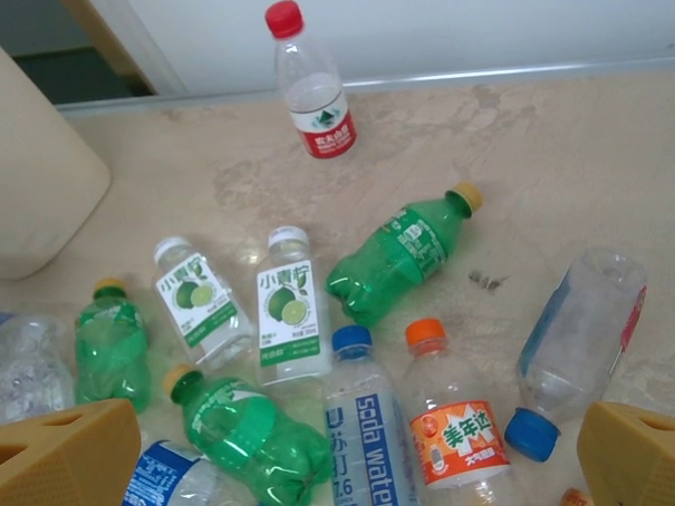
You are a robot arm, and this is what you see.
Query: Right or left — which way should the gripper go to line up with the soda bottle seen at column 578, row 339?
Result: right
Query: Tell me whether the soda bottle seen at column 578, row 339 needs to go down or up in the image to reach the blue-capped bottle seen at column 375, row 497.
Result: down
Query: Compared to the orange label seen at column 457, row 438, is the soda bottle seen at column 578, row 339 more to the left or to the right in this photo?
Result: right
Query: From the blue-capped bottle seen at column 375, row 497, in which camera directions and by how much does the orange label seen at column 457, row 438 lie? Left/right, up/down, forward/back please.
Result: right: 2.1 inches; up: 1.4 inches; forward: 0.2 inches
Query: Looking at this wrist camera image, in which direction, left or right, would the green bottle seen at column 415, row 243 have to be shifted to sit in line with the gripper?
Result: left
